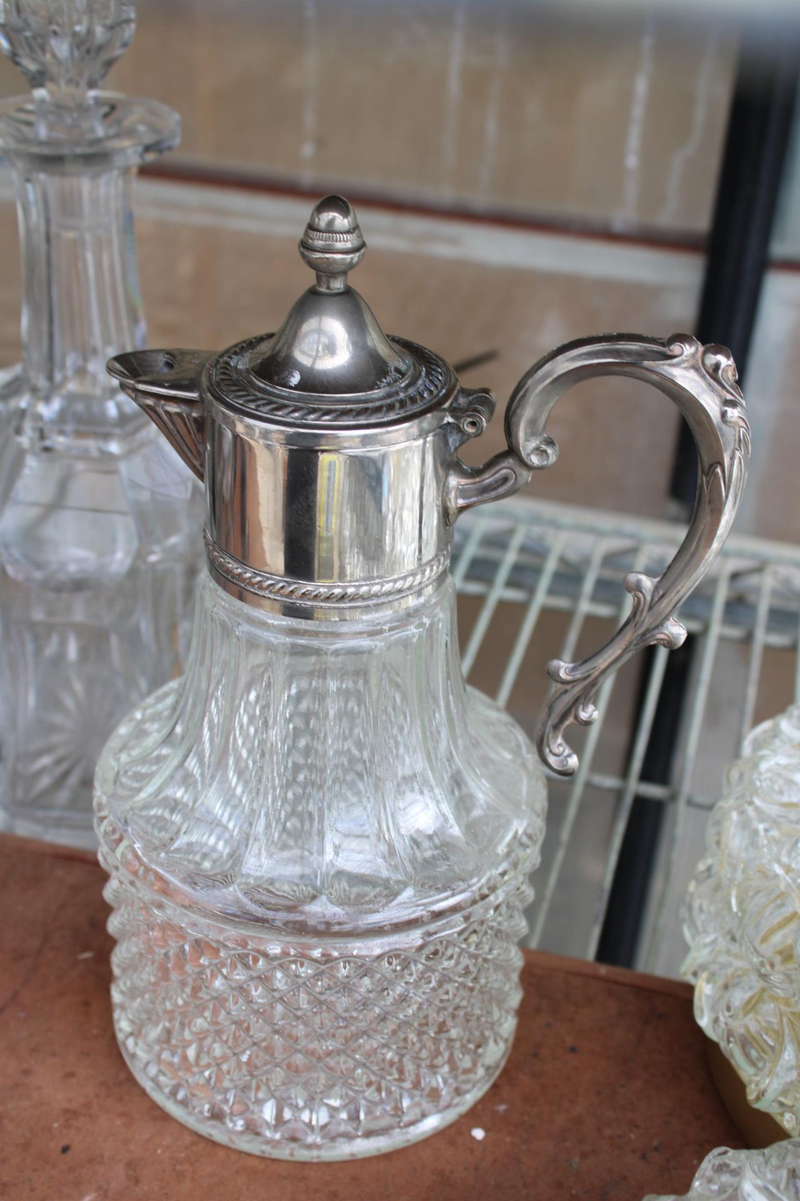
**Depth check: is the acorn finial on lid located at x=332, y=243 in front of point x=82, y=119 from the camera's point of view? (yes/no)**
Yes

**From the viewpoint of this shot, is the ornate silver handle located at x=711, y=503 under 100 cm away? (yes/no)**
Yes

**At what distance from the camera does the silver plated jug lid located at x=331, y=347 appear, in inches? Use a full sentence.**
Seen from the camera, the silver plated jug lid located at x=331, y=347 lies at a depth of 20.8 in.

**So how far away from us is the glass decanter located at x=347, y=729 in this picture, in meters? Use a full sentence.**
The glass decanter located at x=347, y=729 has a depth from the camera of 0.577 m.

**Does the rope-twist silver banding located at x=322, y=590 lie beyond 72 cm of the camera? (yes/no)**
No

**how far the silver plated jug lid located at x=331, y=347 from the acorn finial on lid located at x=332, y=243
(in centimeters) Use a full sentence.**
The distance separating the silver plated jug lid located at x=331, y=347 and the acorn finial on lid located at x=332, y=243 is roughly 2.8 cm.

